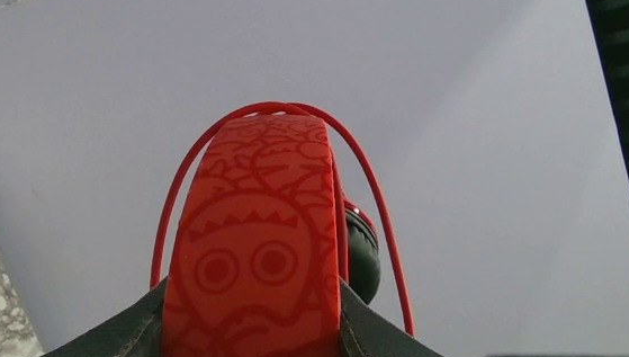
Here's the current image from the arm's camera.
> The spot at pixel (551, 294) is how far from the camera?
79.0 cm
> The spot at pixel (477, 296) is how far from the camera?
78.3 cm
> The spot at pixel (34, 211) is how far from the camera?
71.3 cm
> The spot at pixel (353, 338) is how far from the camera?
8.9 cm
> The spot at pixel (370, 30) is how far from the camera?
72.6 cm
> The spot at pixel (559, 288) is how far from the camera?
79.0 cm
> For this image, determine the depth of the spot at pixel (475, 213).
76.6 cm
